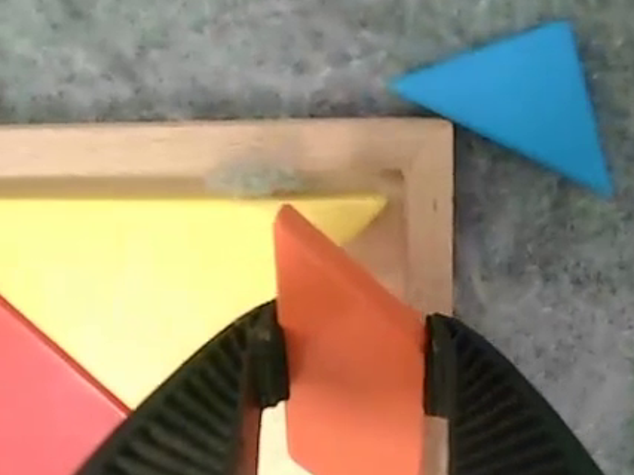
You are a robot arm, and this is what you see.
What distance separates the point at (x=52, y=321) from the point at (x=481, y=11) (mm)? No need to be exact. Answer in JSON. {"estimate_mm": 253}
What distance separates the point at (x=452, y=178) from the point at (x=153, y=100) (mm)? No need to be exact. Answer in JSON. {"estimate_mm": 153}
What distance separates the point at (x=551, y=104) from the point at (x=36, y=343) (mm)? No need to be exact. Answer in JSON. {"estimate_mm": 272}
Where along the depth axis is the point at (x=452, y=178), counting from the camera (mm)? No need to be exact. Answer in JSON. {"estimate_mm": 299}
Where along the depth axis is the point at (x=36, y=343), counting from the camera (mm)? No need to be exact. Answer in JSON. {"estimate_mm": 350}
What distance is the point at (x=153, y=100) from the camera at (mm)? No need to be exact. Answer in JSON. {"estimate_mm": 339}
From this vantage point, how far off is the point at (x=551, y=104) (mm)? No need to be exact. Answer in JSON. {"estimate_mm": 284}
